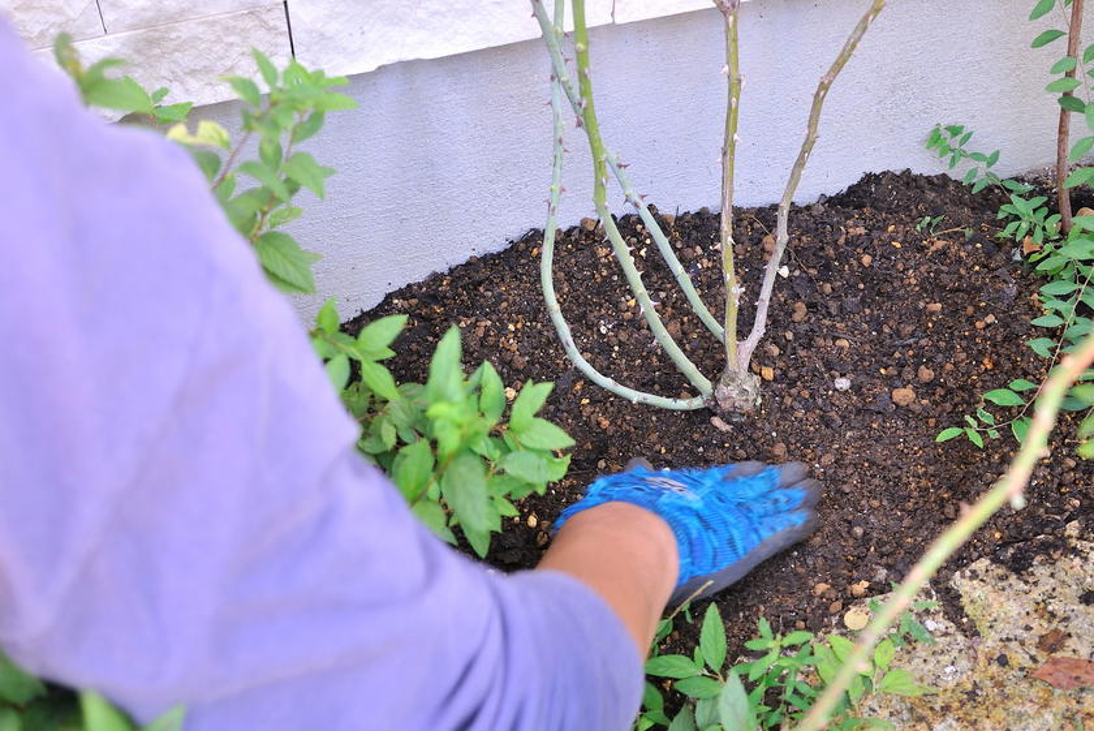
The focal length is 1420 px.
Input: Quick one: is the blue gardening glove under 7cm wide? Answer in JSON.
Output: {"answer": false}
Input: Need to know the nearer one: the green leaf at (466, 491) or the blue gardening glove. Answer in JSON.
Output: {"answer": "green leaf"}
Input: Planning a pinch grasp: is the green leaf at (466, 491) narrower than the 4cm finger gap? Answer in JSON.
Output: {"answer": true}
